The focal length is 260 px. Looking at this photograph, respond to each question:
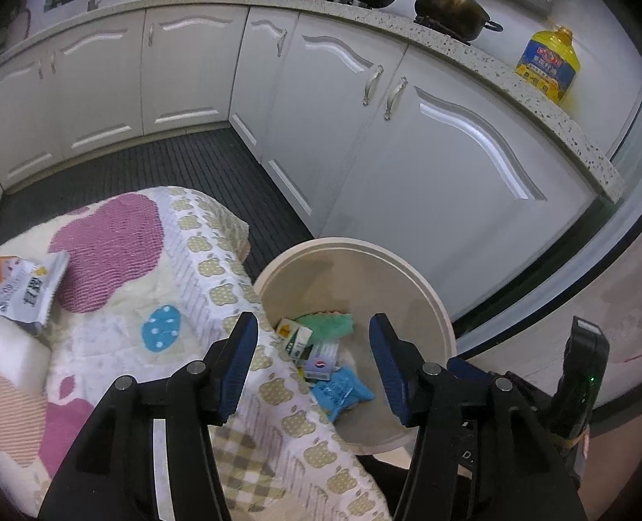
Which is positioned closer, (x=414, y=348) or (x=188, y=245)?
(x=414, y=348)

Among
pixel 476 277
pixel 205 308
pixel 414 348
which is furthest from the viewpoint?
pixel 476 277

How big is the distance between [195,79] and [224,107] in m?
0.244

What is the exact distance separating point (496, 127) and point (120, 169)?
130.3cm

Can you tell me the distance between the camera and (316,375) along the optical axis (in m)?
0.403

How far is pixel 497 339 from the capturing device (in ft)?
1.048

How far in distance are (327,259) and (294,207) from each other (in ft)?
1.913

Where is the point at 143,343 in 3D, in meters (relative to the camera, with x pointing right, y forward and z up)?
(-0.119, 0.138, -0.057)

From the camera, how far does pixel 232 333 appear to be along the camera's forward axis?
9.9 cm

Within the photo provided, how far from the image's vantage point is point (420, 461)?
43 mm

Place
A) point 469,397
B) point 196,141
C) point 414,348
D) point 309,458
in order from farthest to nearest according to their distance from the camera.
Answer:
1. point 196,141
2. point 309,458
3. point 414,348
4. point 469,397

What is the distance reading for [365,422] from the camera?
13.09 inches

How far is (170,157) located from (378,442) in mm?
1245

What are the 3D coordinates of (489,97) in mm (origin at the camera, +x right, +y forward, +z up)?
(282, 294, 268)

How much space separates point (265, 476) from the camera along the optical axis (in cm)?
11.3

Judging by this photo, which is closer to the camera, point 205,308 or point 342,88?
point 205,308

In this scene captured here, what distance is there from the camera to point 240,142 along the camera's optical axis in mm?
1142

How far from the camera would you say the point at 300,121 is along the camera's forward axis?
2.356ft

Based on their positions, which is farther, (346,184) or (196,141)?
(196,141)

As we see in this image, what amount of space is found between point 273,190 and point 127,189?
625 millimetres

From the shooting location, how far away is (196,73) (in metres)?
0.850

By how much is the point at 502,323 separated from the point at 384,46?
1.920ft

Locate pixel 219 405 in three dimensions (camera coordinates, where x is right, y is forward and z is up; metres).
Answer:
(-0.030, 0.064, -0.044)
